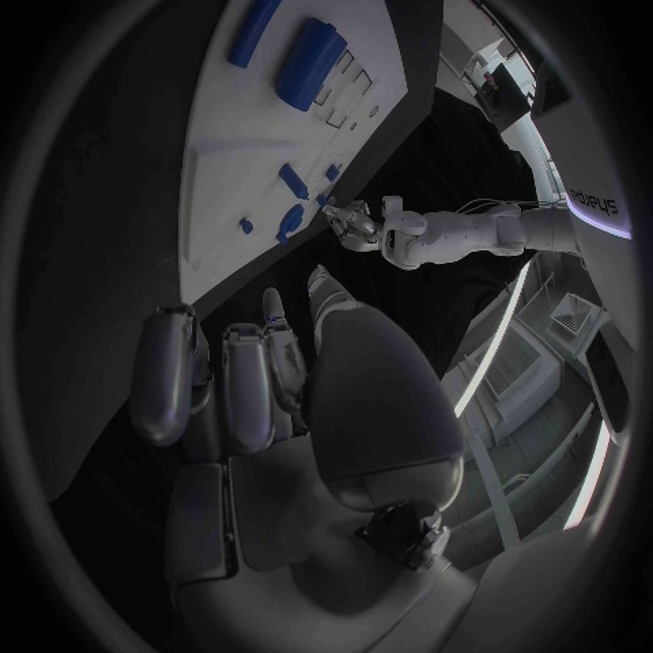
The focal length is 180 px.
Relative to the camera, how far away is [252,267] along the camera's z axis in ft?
1.302

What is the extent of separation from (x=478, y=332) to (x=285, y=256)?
281.2cm

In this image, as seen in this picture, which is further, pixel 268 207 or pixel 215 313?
pixel 215 313

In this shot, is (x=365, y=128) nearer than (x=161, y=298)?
No

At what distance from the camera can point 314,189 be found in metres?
0.341

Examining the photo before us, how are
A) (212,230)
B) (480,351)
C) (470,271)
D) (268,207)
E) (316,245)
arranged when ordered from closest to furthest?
(212,230), (268,207), (316,245), (470,271), (480,351)

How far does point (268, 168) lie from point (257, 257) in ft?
0.780

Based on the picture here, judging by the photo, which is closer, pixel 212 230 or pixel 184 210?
pixel 184 210

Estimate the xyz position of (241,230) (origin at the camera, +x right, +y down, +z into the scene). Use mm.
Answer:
(-105, -100, 214)

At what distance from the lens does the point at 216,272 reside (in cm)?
26.3

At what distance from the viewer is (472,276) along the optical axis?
3.245 ft

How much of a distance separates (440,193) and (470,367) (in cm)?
186.2

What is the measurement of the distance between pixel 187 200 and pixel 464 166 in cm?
156.5

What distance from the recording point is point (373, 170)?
1.914 ft

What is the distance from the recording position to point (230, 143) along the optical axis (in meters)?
0.113

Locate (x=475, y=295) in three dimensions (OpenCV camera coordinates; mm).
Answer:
(1091, -173, 1028)

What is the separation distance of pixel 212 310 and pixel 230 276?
0.298 feet

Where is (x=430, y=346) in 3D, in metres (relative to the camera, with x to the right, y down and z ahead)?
(0.734, 0.109, 1.111)

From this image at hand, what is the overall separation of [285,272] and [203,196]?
1.469 feet

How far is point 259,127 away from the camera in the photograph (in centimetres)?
12.4

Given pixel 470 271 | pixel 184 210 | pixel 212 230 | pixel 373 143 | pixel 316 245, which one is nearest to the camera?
pixel 184 210

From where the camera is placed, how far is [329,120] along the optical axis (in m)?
0.160

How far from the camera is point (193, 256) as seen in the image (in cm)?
16.5
